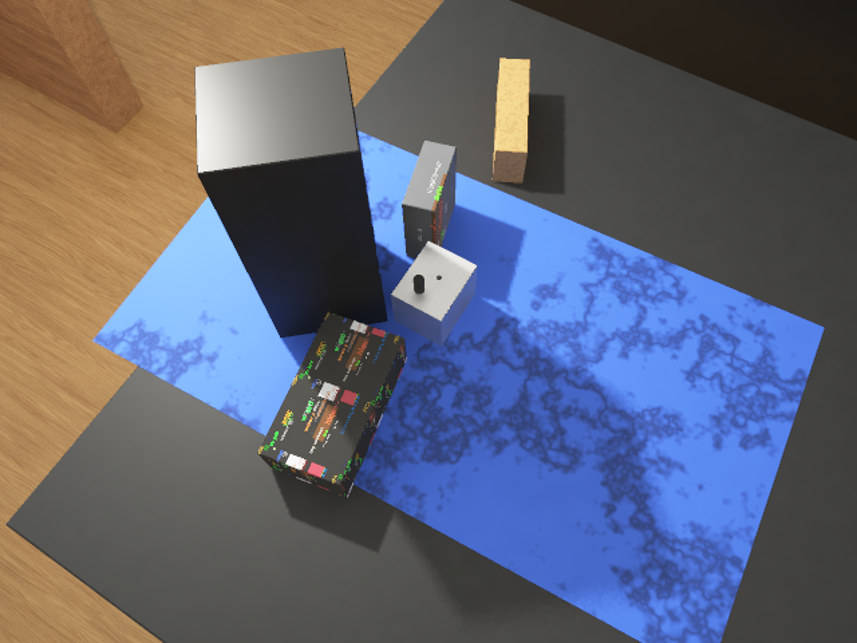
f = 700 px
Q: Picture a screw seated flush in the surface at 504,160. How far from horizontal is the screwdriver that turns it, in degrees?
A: 0
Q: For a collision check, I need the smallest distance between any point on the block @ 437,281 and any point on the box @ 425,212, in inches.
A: 0.4
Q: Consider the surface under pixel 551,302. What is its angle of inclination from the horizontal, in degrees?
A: 0
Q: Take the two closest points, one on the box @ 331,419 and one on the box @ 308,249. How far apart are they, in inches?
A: 0.2
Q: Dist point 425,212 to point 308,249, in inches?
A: 5.2
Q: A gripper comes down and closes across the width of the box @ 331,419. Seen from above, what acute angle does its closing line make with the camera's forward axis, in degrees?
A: 69
